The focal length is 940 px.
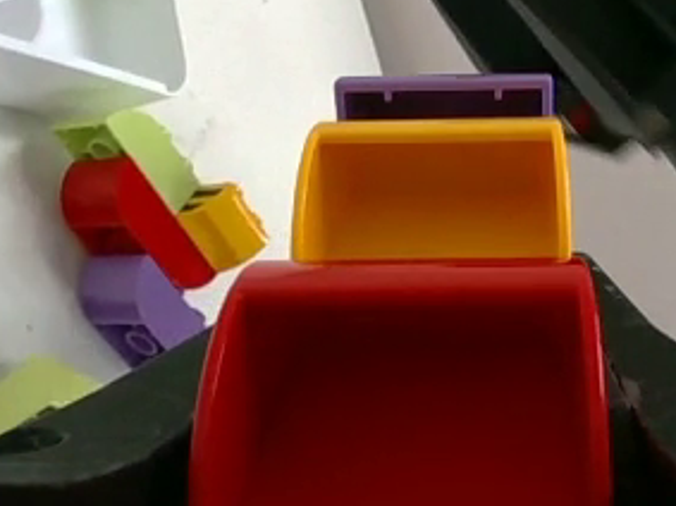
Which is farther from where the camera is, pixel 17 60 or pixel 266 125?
pixel 266 125

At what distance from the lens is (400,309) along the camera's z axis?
0.089 m

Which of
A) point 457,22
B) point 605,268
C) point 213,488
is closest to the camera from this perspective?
point 213,488

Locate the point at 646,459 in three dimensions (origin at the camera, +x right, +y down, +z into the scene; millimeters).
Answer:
(24, 16, 73)

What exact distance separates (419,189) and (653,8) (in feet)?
0.503

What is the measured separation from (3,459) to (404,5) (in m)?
0.732

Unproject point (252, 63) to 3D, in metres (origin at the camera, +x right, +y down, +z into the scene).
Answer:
(-0.049, -0.112, 0.555)

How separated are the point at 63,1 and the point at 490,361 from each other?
35.9cm

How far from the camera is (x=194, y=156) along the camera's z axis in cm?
47.6

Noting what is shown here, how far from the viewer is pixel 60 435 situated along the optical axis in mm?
83

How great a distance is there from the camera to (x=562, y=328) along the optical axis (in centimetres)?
8.8

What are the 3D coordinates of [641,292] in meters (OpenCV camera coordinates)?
(0.249, 0.033, 0.745)

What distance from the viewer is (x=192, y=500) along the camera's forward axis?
0.258 feet

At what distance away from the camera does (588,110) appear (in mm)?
286

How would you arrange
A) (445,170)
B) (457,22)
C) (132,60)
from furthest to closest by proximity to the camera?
(132,60)
(457,22)
(445,170)

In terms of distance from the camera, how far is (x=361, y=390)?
0.291ft

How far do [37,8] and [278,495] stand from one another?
0.281m

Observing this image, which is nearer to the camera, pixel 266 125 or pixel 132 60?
pixel 132 60

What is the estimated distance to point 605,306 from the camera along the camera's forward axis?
113 mm

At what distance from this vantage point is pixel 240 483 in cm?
8.4

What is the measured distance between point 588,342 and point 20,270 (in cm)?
30.3

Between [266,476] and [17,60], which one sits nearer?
[266,476]
